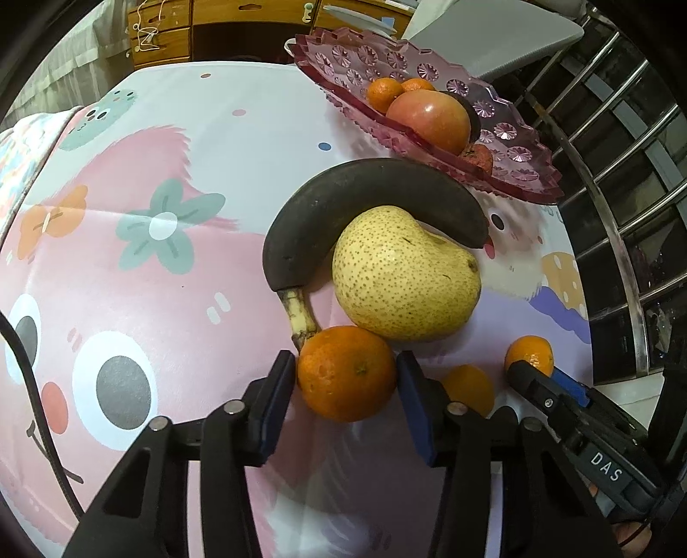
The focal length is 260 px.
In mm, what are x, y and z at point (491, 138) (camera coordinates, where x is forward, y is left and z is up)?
(234, -174, 179)

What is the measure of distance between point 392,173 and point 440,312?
71 millimetres

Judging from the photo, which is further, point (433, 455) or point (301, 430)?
point (301, 430)

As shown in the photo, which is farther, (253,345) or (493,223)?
(493,223)

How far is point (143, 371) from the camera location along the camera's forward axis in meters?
0.11

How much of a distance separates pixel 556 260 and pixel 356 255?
277 mm

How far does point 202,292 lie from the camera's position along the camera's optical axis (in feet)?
0.43

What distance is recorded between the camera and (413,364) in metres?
0.11

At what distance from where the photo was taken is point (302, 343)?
0.13 m

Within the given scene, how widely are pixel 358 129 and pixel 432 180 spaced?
0.13m

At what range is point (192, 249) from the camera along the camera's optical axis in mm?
137

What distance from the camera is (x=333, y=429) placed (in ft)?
0.41

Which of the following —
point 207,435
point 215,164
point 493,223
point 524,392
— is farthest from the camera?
point 493,223

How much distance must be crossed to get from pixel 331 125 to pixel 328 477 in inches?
10.32

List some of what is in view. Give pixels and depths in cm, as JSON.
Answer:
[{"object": "pear", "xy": [404, 275], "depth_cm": 9.9}, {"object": "blackened banana", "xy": [365, 193], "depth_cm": 12.1}, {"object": "apple", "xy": [430, 118], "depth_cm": 14.9}, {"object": "patterned cloth", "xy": [172, 129], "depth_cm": 16.4}, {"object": "pink dish", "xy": [507, 142], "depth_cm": 22.4}, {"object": "small reddish fruit", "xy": [479, 157], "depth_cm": 16.0}]

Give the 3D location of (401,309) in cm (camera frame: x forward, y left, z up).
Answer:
(10.2, -2.3, -0.7)

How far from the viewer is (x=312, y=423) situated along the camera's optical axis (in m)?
0.12

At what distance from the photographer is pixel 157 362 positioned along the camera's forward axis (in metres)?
0.11
